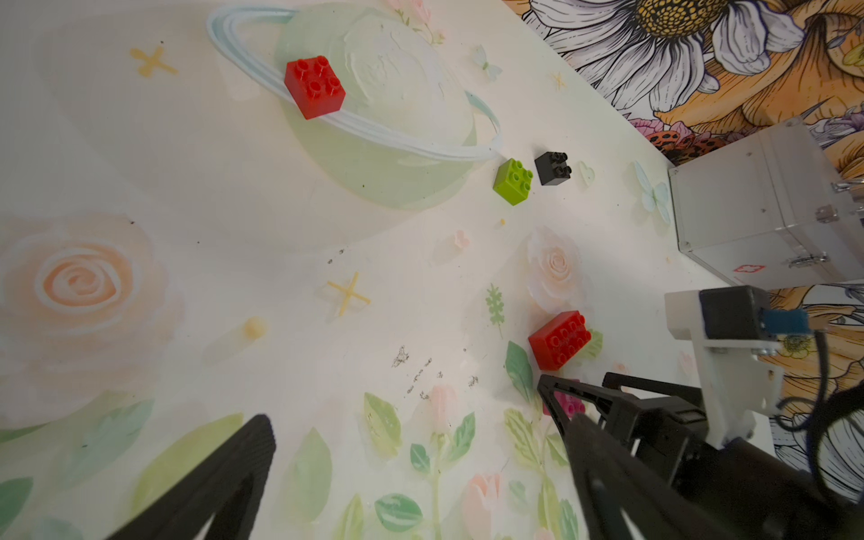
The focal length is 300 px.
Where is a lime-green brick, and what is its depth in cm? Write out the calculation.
Location: (511, 184)
Edges: (499, 168), (528, 194)
Span in the image = sqrt((528 - 499)**2 + (194 - 168)**2) = 39 px
Actual span ~ 4.0 cm
Depth = focal length * actual span / span in the image = 300 * 4.0 / 39 = 30.8 cm
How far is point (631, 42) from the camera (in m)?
0.436
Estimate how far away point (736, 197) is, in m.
0.470
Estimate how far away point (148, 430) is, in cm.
15.3
